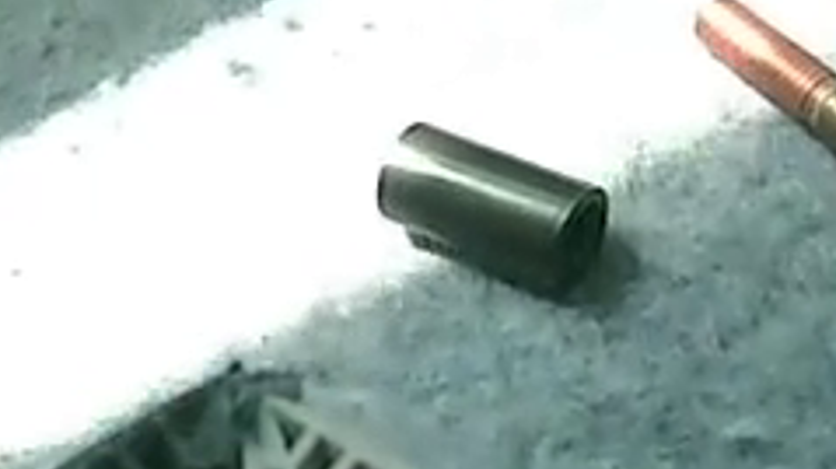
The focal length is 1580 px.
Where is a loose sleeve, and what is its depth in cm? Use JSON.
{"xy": [491, 204], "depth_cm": 24.9}
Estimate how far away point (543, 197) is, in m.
0.246
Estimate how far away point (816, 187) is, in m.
0.251
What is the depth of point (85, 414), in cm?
26.8
